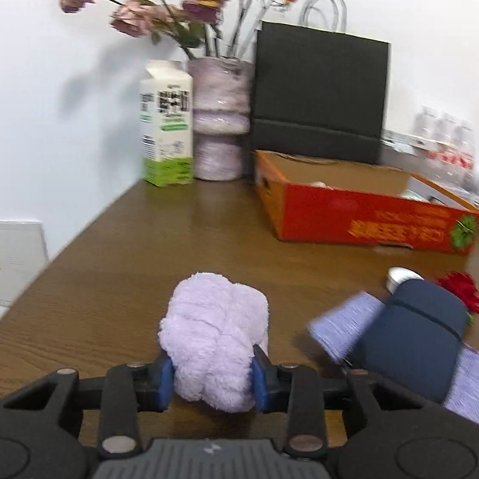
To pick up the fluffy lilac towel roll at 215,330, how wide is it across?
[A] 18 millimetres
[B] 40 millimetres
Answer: B
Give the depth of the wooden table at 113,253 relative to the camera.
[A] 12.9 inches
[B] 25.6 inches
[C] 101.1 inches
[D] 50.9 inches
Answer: A
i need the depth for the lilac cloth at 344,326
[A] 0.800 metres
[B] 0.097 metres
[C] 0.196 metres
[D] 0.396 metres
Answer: C
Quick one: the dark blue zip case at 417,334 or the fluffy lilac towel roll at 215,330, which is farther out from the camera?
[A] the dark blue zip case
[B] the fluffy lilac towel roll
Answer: A
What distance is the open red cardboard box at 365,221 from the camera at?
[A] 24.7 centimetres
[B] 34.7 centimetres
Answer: B
